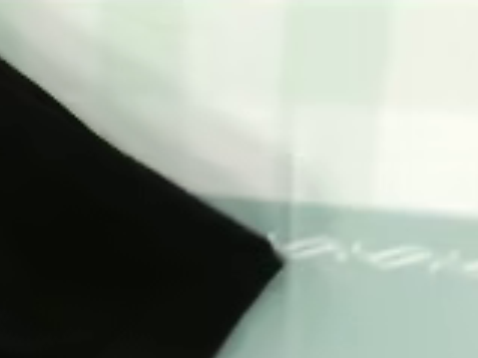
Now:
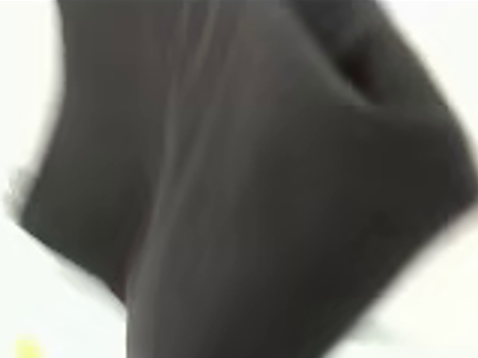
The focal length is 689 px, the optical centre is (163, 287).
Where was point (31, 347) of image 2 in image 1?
out of view
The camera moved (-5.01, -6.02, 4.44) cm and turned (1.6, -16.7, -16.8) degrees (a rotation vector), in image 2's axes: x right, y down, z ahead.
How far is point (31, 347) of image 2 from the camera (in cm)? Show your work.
Match in image 1: out of view, so can't triangulate
Depth: about 52.6 cm
